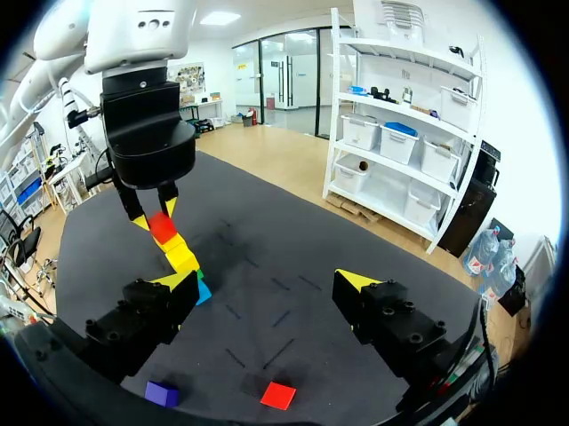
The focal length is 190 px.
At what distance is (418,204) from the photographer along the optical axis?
1.113m

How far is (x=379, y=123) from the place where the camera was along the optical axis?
1.159 meters

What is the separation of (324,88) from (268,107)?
154.6cm

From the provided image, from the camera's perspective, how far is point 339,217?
40.3cm

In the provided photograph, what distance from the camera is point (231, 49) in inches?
126.87

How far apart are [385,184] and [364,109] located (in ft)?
2.494

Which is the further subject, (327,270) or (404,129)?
(404,129)

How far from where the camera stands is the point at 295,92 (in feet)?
10.674

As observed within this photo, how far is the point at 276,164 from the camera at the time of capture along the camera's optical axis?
2407mm

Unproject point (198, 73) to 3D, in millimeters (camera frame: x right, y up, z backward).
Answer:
(-1586, 2891, -3078)

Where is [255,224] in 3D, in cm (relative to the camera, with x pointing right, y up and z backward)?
(-3.5, -3.7, -39.2)

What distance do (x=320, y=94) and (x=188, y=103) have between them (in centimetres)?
270.8

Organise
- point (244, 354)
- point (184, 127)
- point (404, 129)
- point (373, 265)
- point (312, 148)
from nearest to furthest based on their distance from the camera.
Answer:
point (184, 127) < point (244, 354) < point (373, 265) < point (404, 129) < point (312, 148)

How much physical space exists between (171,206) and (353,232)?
33.8cm

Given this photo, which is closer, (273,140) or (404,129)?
(404,129)

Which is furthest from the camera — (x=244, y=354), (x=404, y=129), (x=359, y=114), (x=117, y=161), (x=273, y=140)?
(x=273, y=140)

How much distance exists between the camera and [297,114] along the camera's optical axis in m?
3.528

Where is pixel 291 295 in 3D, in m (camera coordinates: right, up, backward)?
(0.029, -0.135, -0.260)

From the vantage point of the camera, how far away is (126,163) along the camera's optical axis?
0.094 m

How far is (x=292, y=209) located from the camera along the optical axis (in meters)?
0.430

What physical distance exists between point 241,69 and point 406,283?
4.871m

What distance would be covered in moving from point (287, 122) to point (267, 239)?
3924mm

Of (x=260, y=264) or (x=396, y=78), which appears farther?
(x=396, y=78)
